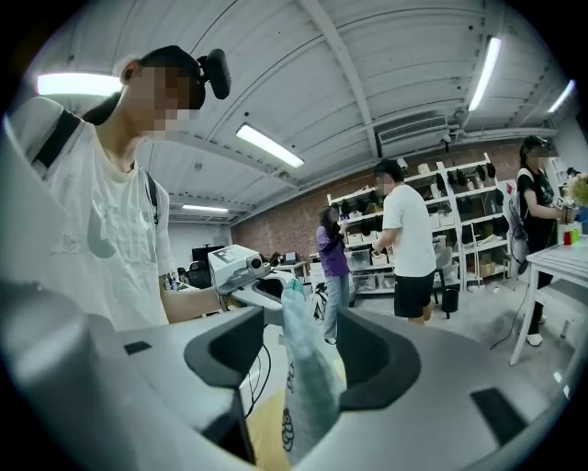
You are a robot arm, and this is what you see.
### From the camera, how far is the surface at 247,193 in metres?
3.73

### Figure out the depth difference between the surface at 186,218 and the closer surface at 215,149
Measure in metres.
2.45

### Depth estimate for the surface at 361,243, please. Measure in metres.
2.22

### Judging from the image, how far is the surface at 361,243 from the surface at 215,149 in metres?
2.78

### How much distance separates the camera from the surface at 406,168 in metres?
1.78

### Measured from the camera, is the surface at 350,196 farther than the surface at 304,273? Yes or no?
no

